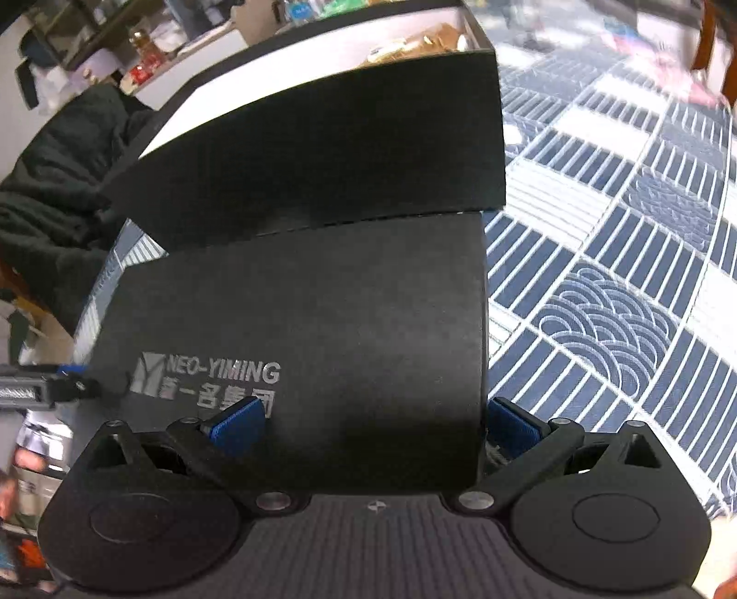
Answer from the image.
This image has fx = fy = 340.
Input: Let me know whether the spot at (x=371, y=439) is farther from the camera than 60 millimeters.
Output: yes
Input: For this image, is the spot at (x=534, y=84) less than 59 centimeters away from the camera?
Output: yes
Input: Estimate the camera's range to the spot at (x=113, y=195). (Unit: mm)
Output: 224 millimeters
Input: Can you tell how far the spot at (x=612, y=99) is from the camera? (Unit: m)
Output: 0.244 meters
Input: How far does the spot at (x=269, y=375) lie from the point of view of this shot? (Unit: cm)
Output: 15.6 centimeters
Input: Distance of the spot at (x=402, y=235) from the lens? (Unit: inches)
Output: 6.7 inches
